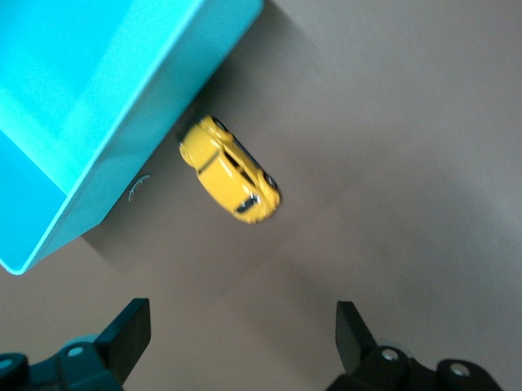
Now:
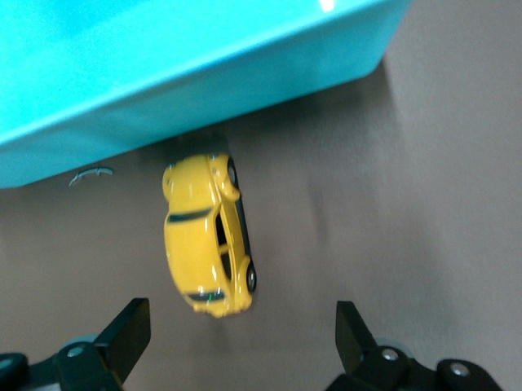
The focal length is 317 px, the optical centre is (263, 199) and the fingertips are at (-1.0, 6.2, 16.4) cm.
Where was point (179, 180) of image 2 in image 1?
[191, 147]
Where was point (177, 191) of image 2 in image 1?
[193, 155]
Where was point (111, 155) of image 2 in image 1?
[141, 165]
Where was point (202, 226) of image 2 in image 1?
[219, 163]
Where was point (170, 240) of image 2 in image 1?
[205, 184]
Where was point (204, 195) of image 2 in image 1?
[210, 146]
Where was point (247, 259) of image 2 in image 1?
[260, 170]
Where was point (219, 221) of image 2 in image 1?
[227, 154]
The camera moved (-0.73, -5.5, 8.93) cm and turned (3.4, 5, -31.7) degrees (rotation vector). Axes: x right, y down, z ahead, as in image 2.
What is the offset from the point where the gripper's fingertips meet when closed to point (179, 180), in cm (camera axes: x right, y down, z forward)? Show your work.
In image 1: (191, 147)
Lens distortion: small
Without the rotation = (191, 147) rotated by (-3.4, -5, 31.7) degrees = (197, 127)
Parallax in y = 127 − 180 = -53 px
Pixels from centre = 127 − 199 = -72 px
Depth = (focal length × move down − pixels from centre × move ahead) / parallax = (317 × (-5.5) − (-72) × 8.93) / (-53) = (-1743.5 − (-642.96)) / (-53) = -1100.54 / (-53) = 20.8 cm
Right of the camera = (x − centre x) × depth / focal length = (179 − 263) × 20.8 / 317 = -5.5 cm
Down from the camera = (y − centre y) × depth / focal length = (180 − 199) × 20.8 / 317 = -1.2 cm
Offset = (right, down, depth) − fingertips = (-5.5, -1.2, 20.8) − (-1.0, 6.2, 16.4) = (-4.5, -7.4, 4.4) cm
Between the fingers? no
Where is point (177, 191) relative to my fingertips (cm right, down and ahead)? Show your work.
In image 1: (193, 155)
Lens distortion: small
Without the rotation = (193, 155) rotated by (-3.4, -5, 31.7) degrees = (195, 135)
Parallax in y = 135 − 191 = -56 px
Pixels from centre = 135 − 199 = -64 px
Depth = (focal length × move down − pixels from centre × move ahead) / parallax = (317 × (-5.5) − (-64) × 8.93) / (-56) = (-1743.5 − (-571.52)) / (-56) = -1171.98 / (-56) = 20.9 cm
Right of the camera = (x − centre x) × depth / focal length = (177 − 263) × 20.9 / 317 = -5.7 cm
Down from the camera = (y − centre y) × depth / focal length = (191 − 199) × 20.9 / 317 = -0.5 cm
Offset = (right, down, depth) − fingertips = (-5.7, -0.5, 20.9) − (-1.0, 6.2, 16.4) = (-4.7, -6.7, 4.5) cm
Between the fingers? no
